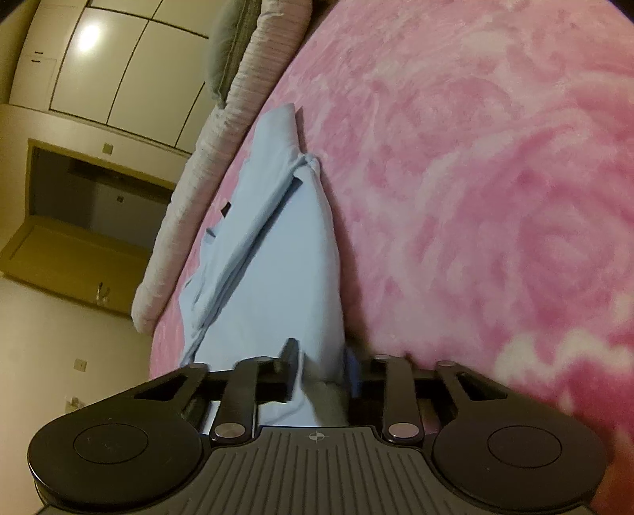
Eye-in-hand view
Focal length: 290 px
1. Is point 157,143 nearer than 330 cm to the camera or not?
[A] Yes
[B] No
[A]
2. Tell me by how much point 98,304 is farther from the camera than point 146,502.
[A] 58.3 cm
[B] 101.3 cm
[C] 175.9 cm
[C]
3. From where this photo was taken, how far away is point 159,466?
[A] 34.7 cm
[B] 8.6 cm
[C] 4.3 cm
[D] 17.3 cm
[C]
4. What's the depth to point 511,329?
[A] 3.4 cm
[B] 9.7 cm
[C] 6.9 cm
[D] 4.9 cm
[B]
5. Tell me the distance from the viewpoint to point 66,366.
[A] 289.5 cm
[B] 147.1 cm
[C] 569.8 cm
[B]
